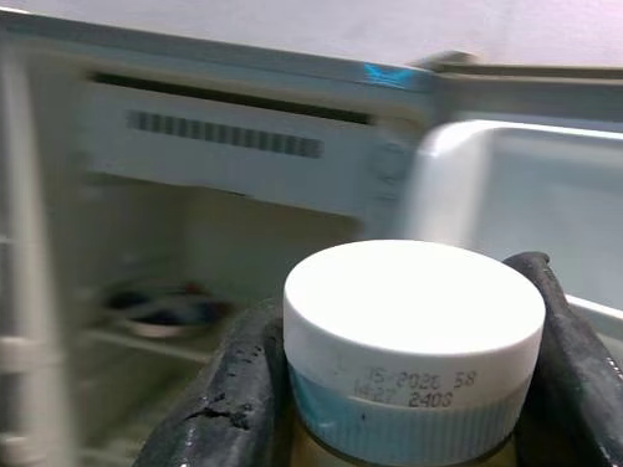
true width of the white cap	0.033 meters.
